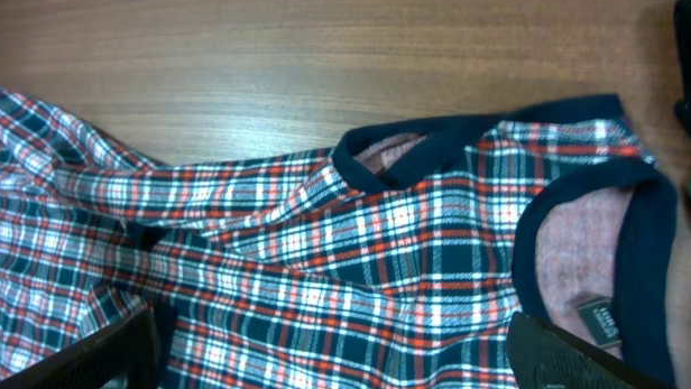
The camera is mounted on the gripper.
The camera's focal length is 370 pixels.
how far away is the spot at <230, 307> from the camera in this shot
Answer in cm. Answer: Its depth is about 33.5 cm.
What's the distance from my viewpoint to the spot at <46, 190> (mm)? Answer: The camera is 429 mm from the spot at <46, 190>.
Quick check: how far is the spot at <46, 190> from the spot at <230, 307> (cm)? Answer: Estimated: 29.2 cm.
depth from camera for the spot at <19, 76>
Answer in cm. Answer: I'd estimate 49.2 cm.
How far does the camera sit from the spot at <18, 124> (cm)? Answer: I'd estimate 43.9 cm.
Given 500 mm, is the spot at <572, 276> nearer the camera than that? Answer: Yes.
